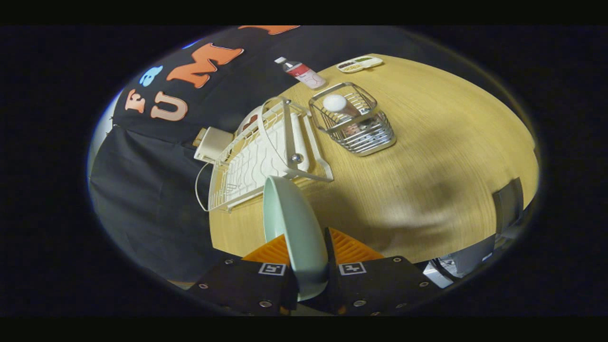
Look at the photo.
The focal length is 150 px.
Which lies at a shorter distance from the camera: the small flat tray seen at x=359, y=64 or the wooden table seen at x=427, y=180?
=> the wooden table
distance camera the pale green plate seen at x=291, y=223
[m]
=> 0.095 m
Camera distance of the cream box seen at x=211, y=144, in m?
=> 0.593 m
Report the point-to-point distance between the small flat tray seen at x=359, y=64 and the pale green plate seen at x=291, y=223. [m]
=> 0.463 m
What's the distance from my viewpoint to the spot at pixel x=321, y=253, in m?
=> 0.088 m
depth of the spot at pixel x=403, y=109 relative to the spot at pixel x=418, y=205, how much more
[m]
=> 0.044 m
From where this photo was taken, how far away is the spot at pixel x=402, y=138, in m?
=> 0.188 m
